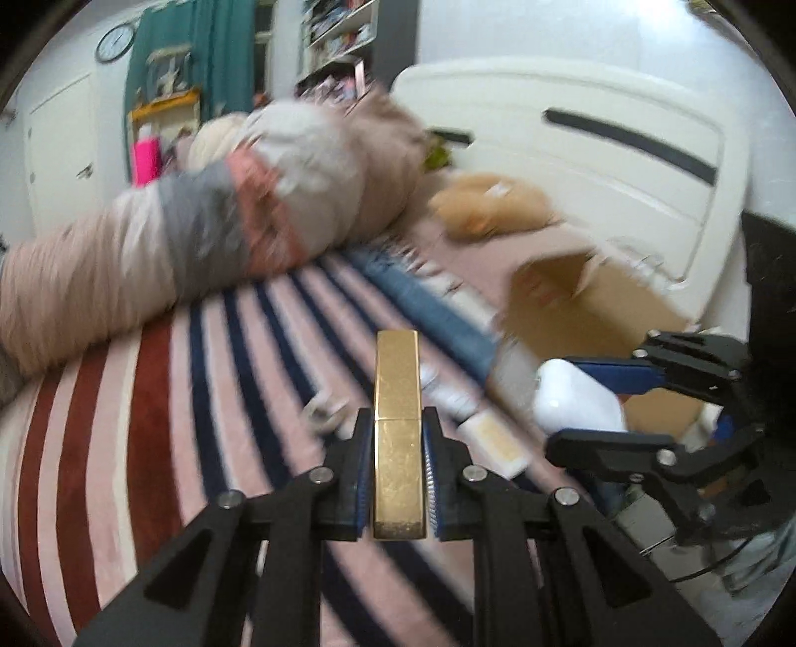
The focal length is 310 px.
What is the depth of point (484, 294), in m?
0.510
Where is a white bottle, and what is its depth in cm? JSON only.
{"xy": [448, 391], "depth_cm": 34.9}
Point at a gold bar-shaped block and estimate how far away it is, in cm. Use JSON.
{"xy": [398, 393], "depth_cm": 11.9}
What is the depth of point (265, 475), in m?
0.266
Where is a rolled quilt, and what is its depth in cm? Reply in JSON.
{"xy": [199, 234], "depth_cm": 42.6}
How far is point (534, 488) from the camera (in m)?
0.264
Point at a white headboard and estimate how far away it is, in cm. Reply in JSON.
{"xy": [597, 150], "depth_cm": 55.9}
